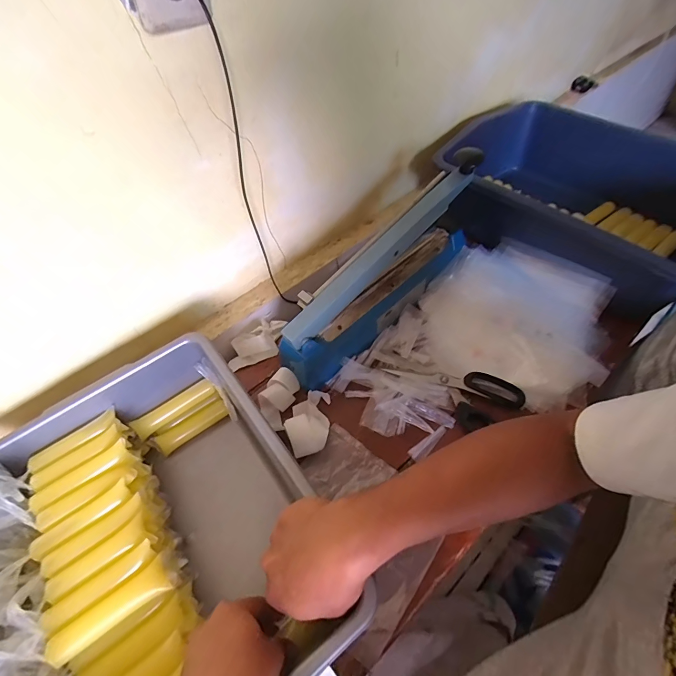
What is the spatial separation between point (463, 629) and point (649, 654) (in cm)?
23.2

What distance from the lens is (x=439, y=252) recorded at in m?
0.631

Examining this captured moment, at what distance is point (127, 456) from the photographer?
1.433ft

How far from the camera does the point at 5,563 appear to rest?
0.360 m

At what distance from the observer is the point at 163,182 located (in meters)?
0.465

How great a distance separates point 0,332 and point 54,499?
8.69 inches

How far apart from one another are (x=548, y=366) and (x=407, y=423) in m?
0.237

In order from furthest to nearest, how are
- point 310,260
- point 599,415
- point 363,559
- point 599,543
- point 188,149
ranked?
point 310,260
point 599,543
point 188,149
point 599,415
point 363,559

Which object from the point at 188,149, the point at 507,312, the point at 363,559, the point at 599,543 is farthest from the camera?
the point at 507,312

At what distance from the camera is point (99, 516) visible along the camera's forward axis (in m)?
0.394

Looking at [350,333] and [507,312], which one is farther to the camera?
[507,312]

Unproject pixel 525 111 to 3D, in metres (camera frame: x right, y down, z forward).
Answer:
(0.398, -0.479, 0.758)

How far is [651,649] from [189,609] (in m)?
0.450

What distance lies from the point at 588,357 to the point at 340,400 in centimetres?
39.6

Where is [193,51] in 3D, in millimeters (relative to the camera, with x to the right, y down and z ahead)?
(-157, -312, 390)

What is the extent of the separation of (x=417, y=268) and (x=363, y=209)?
22.7 cm

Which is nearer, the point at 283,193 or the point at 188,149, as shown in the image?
the point at 188,149

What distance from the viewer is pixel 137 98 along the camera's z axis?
1.266 feet

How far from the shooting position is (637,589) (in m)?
0.394

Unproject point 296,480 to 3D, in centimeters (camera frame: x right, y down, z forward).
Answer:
(-4.2, 14.6, 36.7)

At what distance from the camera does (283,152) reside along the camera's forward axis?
0.545 m

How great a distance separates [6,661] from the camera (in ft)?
0.992

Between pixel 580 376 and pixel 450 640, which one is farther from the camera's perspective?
pixel 580 376
